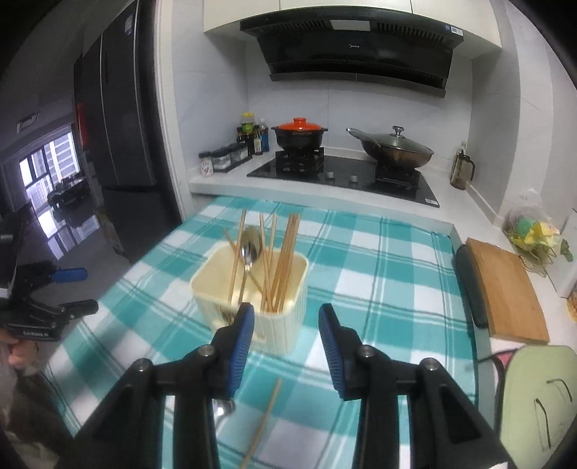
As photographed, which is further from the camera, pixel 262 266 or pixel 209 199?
pixel 209 199

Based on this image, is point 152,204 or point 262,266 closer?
point 262,266

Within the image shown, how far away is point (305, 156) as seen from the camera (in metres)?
0.902

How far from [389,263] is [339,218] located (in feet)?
0.742

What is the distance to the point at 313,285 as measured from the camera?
0.464m

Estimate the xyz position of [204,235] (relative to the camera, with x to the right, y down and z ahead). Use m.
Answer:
(-0.237, -0.041, 0.630)

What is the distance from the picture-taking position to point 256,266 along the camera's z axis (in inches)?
14.79

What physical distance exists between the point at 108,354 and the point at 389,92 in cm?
141.8

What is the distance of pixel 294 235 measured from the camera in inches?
13.93

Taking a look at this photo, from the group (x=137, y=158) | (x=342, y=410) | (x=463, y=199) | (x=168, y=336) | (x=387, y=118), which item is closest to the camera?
(x=342, y=410)

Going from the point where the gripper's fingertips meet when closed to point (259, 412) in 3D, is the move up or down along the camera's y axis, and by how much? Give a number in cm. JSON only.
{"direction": "down", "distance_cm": 20.2}

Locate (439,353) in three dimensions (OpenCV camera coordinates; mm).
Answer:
(282, 190, 299)

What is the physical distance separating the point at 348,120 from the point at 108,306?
125.9 cm

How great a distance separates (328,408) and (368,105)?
1205mm

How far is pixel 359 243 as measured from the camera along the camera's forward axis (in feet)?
1.870

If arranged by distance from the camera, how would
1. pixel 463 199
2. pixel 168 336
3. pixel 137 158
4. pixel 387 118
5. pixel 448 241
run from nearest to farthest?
pixel 168 336 → pixel 448 241 → pixel 463 199 → pixel 137 158 → pixel 387 118

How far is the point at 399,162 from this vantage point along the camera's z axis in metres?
0.693

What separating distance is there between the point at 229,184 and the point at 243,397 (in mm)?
716

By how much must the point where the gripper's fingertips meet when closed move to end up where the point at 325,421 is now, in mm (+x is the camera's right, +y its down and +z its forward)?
(57, 210, 114)

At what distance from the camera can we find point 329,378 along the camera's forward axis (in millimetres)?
301

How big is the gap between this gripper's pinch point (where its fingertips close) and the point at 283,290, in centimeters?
22.5

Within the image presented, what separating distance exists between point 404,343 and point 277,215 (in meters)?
0.516

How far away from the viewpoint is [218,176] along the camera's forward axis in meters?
0.882

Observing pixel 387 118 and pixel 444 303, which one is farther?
pixel 387 118

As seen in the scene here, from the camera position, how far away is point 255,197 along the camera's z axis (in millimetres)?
781

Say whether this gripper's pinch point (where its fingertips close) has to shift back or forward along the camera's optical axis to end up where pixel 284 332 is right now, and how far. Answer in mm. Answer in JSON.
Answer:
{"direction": "forward", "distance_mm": 160}

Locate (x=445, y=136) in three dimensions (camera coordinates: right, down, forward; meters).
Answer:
(0.823, -0.578, 0.800)
